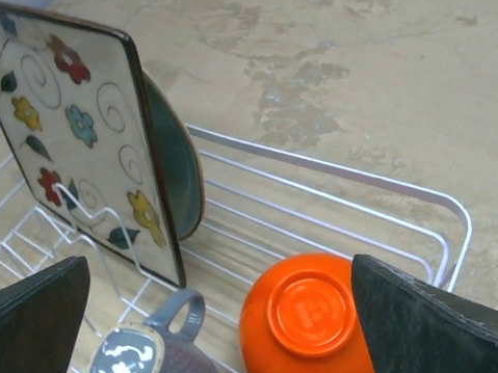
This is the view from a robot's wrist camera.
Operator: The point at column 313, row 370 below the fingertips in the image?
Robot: yes
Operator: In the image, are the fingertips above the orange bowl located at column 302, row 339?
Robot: yes
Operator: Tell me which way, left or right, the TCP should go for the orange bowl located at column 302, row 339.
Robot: right
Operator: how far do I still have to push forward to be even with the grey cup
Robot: 0.7 inches
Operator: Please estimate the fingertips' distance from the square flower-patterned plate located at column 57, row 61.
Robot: 8.8 inches
